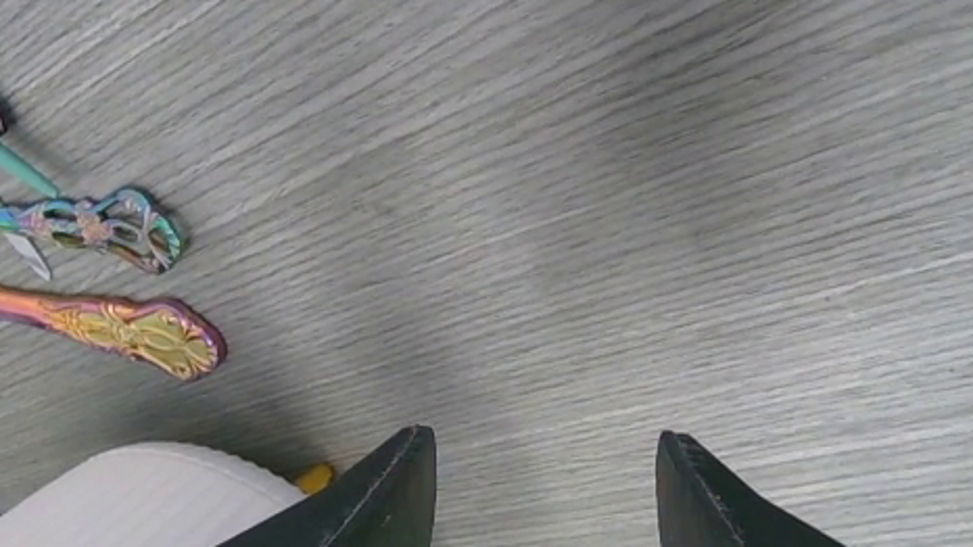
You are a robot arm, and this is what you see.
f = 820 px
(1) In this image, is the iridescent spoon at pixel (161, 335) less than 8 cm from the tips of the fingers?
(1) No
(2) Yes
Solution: (1) No
